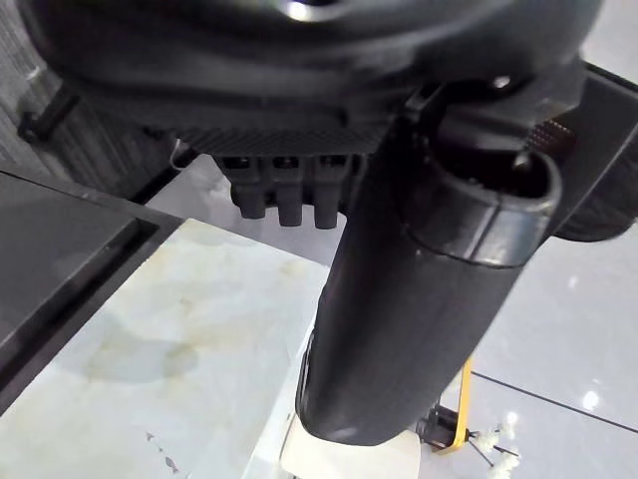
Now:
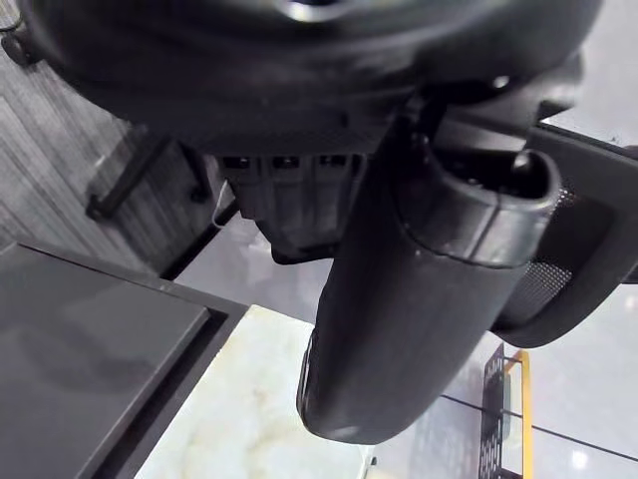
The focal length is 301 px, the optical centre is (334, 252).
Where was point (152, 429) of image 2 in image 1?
[58, 333]
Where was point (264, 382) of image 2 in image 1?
[194, 292]
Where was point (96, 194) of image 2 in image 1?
[29, 111]
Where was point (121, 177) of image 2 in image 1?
[58, 93]
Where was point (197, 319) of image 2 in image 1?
[123, 229]
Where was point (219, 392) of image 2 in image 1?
[141, 300]
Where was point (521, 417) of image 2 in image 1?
hidden
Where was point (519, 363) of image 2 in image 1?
hidden
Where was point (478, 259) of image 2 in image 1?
on the gripper
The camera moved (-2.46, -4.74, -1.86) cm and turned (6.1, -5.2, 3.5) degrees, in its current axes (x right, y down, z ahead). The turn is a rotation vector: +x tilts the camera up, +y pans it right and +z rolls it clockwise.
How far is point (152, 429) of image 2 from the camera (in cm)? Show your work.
Match in image 1: (58, 333)
Lens distortion: small
With the camera's turn undone = (58, 333) rotated by (-6.1, 5.2, -3.5) degrees = (102, 377)
Shift in y = 377 - 429 = -52 px
Pixels from centre = 377 - 252 = 125 px
Depth = (focal length * move down - pixels from centre * move ahead) / shift = (301 * (-4.74) - 125 * (-1.86)) / (-52) = (-1426.74 - (-232.5)) / (-52) = -1194.24 / (-52) = 23.0 cm
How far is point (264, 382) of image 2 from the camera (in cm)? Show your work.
Match in image 1: (194, 292)
Lens distortion: small
With the camera's turn undone = (194, 292) rotated by (-6.1, 5.2, -3.5) degrees = (227, 331)
Shift in y = 331 - 382 = -51 px
Pixels from centre = 331 - 252 = 79 px
Depth = (focal length * move down - pixels from centre * move ahead) / shift = (301 * (-4.74) - 79 * (-1.86)) / (-51) = (-1426.74 - (-146.94)) / (-51) = -1279.8 / (-51) = 25.1 cm
